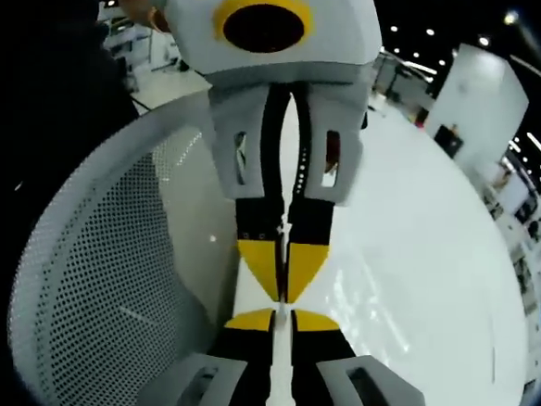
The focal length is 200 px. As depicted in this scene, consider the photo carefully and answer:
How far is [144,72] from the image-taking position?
10.528 ft

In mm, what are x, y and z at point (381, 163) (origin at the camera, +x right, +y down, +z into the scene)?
(296, -110, 460)

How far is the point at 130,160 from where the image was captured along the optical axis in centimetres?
13.6

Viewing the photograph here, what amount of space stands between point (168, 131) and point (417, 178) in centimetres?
62.4

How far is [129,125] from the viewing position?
0.127 meters

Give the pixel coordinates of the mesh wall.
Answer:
(104, 273)

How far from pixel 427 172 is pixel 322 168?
0.697 meters

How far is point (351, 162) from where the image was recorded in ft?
0.280

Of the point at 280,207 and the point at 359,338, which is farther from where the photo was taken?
the point at 359,338

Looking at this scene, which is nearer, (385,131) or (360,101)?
(360,101)

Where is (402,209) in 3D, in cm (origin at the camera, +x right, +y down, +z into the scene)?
(27.6, 1.2, 34.4)

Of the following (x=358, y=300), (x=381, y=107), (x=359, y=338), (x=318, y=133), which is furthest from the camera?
(x=381, y=107)

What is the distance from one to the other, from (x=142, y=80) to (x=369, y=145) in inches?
178.45

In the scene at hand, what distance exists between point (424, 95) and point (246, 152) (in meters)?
5.350

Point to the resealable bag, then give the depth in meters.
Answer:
(274, 375), 0.135 meters

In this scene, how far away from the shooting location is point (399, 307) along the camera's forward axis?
199mm

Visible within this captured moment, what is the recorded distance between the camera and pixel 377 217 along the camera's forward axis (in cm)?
31.1

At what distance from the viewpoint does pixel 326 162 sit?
0.295 ft

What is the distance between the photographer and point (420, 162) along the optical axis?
22.51 inches
